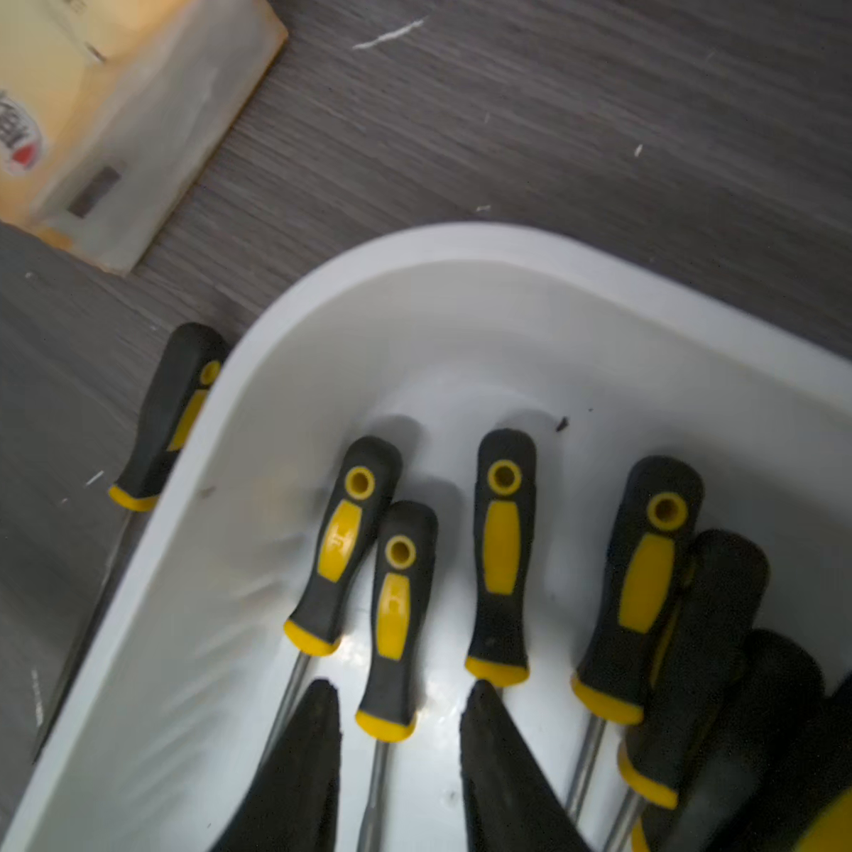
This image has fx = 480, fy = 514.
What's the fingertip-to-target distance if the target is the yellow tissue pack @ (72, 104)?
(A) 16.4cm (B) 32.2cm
(A) 16.4cm
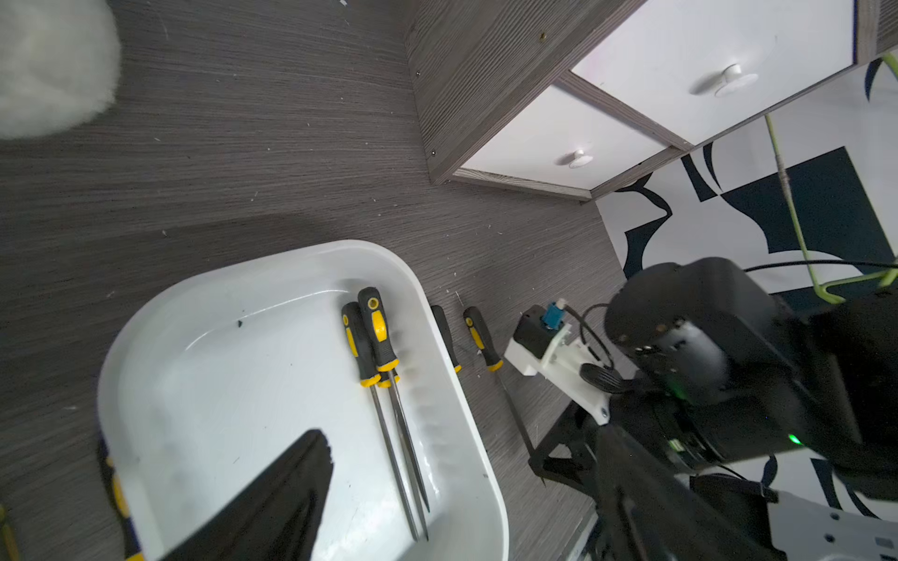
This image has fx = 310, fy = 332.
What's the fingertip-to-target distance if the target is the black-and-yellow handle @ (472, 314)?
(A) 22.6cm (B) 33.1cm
(A) 22.6cm
